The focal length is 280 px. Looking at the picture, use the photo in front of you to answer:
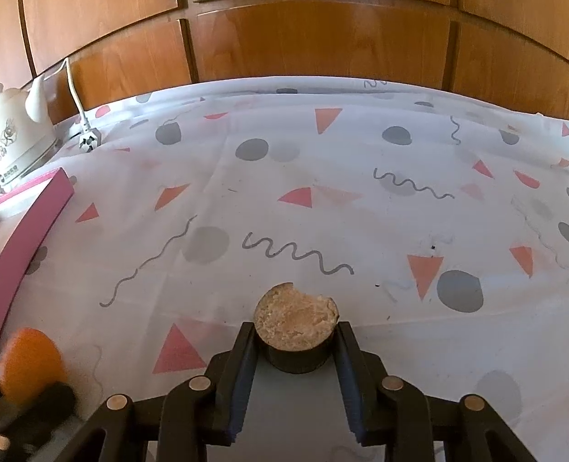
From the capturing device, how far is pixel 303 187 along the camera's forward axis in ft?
0.675

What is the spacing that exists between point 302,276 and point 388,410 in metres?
0.089

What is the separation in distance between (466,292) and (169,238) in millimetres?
184

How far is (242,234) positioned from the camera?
0.571 ft

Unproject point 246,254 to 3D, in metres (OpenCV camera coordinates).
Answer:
(-0.022, 0.014, 0.161)

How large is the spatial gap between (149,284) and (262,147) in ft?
0.521

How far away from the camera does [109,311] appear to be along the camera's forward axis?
0.132 m

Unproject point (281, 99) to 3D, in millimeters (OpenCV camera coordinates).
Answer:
(-5, -168, 330)

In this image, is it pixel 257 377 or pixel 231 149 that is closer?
pixel 257 377

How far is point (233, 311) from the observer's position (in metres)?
0.132

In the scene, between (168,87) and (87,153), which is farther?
(168,87)

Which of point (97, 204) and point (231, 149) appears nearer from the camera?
point (97, 204)

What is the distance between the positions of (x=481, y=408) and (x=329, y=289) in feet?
0.308

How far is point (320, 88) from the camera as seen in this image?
35.9 cm

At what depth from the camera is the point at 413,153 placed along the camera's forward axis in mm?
234

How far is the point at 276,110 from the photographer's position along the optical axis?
10.01 inches

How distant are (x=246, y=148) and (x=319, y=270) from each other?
5.98 inches

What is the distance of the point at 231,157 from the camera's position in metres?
0.244

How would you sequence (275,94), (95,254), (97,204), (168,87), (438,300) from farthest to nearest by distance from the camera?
(168,87) → (275,94) → (97,204) → (95,254) → (438,300)

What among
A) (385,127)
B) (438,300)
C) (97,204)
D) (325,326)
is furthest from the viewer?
(385,127)

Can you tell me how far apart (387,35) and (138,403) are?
452mm

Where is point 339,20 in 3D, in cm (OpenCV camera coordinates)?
(7.2, -29.5, 30.4)

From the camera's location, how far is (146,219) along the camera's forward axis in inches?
7.49
